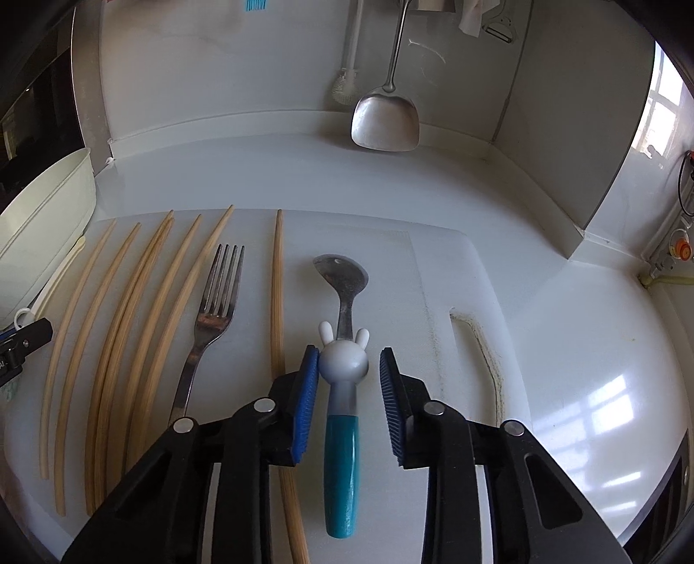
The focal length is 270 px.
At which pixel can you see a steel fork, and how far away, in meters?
(213,321), 0.134 meters

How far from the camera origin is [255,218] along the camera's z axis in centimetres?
19.9

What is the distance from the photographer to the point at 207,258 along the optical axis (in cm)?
16.4

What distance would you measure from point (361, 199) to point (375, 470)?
0.225m

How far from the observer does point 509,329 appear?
0.171 metres

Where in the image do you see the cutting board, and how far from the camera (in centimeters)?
(404, 278), 17.6 centimeters

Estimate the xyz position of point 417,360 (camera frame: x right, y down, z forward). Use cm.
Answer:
(3.7, 3.5, 13.9)

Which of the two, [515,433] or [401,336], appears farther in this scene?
[401,336]

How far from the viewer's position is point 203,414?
0.105m

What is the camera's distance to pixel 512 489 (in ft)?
0.142

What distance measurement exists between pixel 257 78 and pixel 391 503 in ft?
1.664

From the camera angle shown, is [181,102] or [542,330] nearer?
[542,330]

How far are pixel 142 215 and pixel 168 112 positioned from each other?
0.956ft

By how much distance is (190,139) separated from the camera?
1.131 feet

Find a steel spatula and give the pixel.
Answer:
(386, 117)

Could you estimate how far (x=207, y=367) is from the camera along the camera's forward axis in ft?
0.395

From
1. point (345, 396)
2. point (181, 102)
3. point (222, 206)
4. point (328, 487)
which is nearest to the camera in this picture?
point (328, 487)

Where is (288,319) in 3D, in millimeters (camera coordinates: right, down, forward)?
(-33, 13, 145)

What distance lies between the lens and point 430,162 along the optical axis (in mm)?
342

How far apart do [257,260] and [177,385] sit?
0.095 meters
